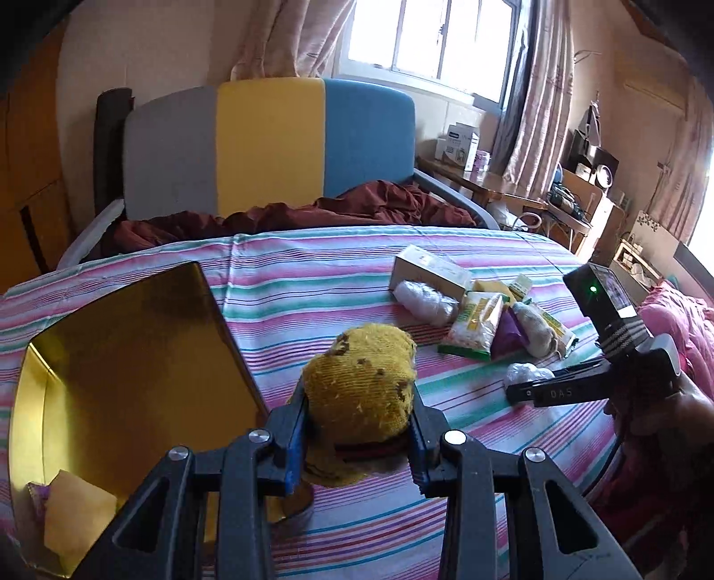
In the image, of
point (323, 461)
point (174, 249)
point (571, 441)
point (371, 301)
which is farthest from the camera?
point (174, 249)

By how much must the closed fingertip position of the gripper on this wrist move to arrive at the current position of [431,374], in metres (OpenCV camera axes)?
(0.077, 0.027, 0.129)

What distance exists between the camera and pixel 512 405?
23.7 centimetres

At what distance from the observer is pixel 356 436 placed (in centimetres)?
8.5

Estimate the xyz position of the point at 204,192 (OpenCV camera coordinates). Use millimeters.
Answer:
(-509, -405, 765)

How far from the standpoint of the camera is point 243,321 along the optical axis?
28.6cm

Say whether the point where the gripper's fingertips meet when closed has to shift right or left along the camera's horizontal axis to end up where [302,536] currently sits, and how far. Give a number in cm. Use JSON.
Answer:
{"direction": "left", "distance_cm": 3.5}

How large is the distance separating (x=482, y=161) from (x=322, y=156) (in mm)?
932

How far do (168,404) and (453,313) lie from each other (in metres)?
0.30

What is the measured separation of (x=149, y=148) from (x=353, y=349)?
1.03 m

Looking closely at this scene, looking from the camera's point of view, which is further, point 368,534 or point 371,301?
point 371,301

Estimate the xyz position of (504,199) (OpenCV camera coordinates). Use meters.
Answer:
(0.612, -0.460, 0.923)

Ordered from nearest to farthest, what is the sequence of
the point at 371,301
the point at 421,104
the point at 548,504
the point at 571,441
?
the point at 548,504
the point at 571,441
the point at 371,301
the point at 421,104

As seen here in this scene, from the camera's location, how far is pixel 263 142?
745 millimetres

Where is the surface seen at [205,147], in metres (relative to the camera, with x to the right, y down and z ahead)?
(-0.494, -0.544, 0.685)

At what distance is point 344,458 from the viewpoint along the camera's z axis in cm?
8.8

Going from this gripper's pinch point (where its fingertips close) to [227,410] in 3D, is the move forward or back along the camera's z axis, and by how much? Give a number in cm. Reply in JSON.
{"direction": "forward", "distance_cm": 2.9}

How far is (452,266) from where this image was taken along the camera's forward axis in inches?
13.29

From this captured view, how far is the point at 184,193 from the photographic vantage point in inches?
29.08

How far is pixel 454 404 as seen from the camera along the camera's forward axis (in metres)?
0.23

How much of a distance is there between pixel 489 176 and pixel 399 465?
4.972 ft

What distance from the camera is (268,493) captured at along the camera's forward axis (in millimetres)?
62

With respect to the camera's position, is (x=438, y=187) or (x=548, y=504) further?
(x=438, y=187)

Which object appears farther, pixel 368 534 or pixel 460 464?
pixel 368 534

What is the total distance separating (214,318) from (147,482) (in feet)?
0.60

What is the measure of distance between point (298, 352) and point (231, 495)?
212 millimetres

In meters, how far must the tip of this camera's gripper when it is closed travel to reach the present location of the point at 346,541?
0.12
